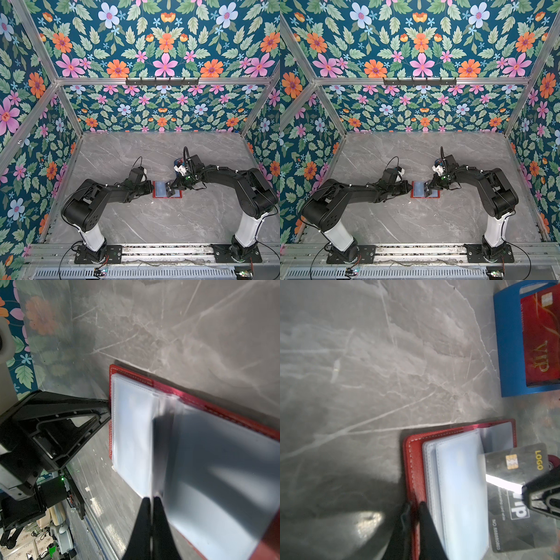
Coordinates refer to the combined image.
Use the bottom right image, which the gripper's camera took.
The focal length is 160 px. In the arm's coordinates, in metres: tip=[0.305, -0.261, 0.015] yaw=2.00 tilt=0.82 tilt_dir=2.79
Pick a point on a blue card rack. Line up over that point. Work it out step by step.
Blue card rack: at (508, 352)
Where the gripper would land: (417, 508)
Gap right in the image: about 0.115 m
Gap up in the image: about 0.123 m
Image right, in the arm's axes = (cos(yaw), sin(yaw)) = (cos(2.00), sin(2.00)) = (-0.416, 0.909)
Image up, in the arm's axes = (-sin(yaw), cos(yaw)) = (-0.909, -0.416)
Move = gap right * image right + gap up * image up = 0.115 * (-0.416, 0.909) + 0.123 * (-0.909, -0.416) = (-0.160, 0.053) m
New position = tip + move = (0.305, -0.261) + (-0.160, 0.053) = (0.145, -0.208) m
Length of the move = sqrt((-0.160)^2 + 0.053^2) = 0.169 m
Already lined up (within 0.02 m)? 0.169 >= 0.02, so no
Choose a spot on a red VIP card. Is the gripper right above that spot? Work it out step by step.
Red VIP card: at (553, 333)
Where the gripper would land: (417, 508)
Gap right in the image: about 0.138 m
Gap up in the image: about 0.135 m
Image right, in the arm's axes = (cos(yaw), sin(yaw)) = (cos(2.00), sin(2.00)) = (-0.416, 0.909)
Image up, in the arm's axes = (-sin(yaw), cos(yaw)) = (-0.909, -0.416)
Move = gap right * image right + gap up * image up = 0.138 * (-0.416, 0.909) + 0.135 * (-0.909, -0.416) = (-0.180, 0.069) m
New position = tip + move = (0.305, -0.261) + (-0.180, 0.069) = (0.125, -0.192) m
Length of the move = sqrt((-0.180)^2 + 0.069^2) = 0.193 m
Lined up (within 0.02 m)? 0.193 >= 0.02, so no
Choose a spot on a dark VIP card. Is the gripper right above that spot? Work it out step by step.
Dark VIP card: at (515, 498)
Where the gripper would land: (417, 508)
Gap right in the image: about 0.085 m
Gap up in the image: about -0.008 m (as if seen from straight overhead; perspective puts the point's pixel above the landing spot)
Image right, in the arm's axes = (cos(yaw), sin(yaw)) = (cos(2.00), sin(2.00)) = (-0.416, 0.909)
Image up, in the arm's axes = (-sin(yaw), cos(yaw)) = (-0.909, -0.416)
Move = gap right * image right + gap up * image up = 0.085 * (-0.416, 0.909) + (-0.008) * (-0.909, -0.416) = (-0.028, 0.081) m
New position = tip + move = (0.305, -0.261) + (-0.028, 0.081) = (0.277, -0.180) m
Length of the move = sqrt((-0.028)^2 + 0.081^2) = 0.086 m
Lined up (within 0.02 m)? 0.086 >= 0.02, so no
